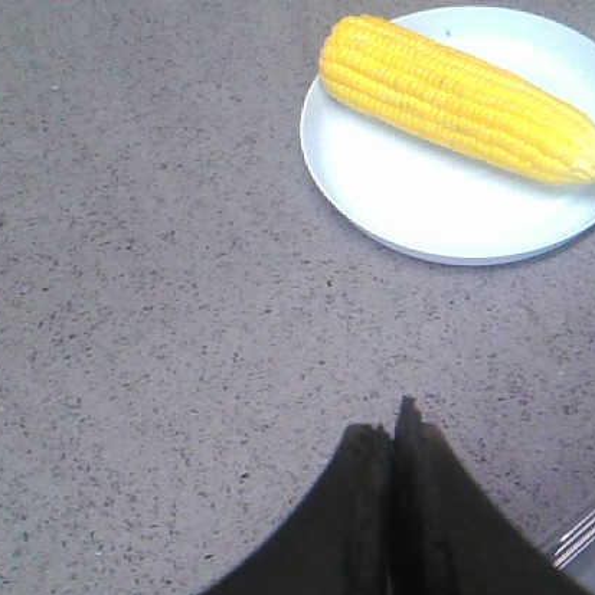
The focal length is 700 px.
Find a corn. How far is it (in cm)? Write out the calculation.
Pixel: (431, 90)
Edge pixels: (467, 155), (502, 70)
Span in pixels = sqrt((502 - 467)^2 + (155 - 70)^2) = 92 px
Real span: about 4.5 cm
Depth = focal length * real span / span in pixels = 700 * 4.5 / 92 = 34.2 cm
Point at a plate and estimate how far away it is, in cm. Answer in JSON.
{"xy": [438, 205], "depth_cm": 37.1}
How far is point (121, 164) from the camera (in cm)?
39.9
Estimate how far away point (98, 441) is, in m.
0.31
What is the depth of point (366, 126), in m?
0.40
